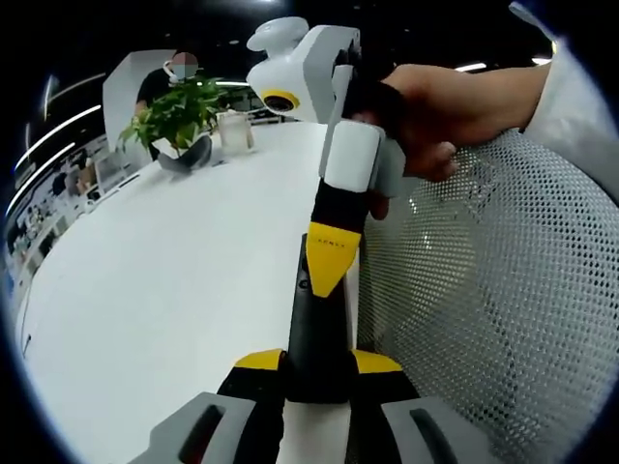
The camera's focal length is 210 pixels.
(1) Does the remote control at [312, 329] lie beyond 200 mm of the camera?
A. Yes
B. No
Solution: B. No
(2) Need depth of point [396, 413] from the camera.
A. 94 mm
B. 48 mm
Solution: B. 48 mm
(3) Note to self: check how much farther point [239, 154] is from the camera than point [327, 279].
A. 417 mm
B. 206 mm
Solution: A. 417 mm
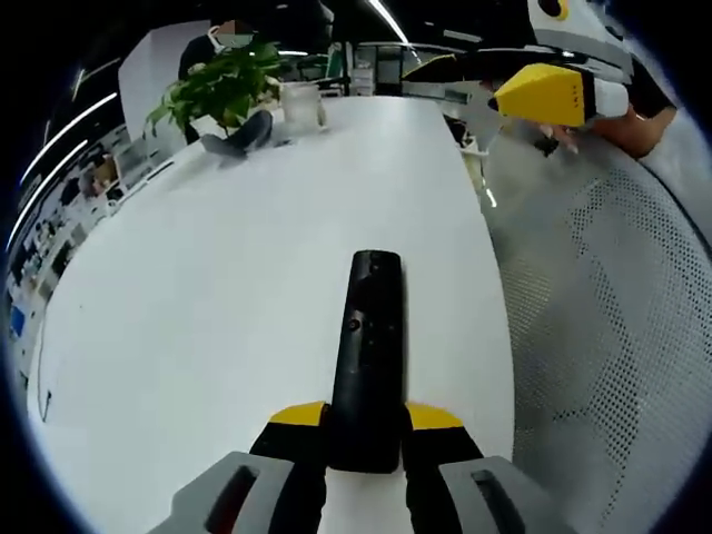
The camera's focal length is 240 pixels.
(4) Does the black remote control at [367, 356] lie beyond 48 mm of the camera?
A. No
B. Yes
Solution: B. Yes
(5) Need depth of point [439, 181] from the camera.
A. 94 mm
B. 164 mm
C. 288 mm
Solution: C. 288 mm
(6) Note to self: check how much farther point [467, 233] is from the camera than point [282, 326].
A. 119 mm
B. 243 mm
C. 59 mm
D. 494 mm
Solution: C. 59 mm
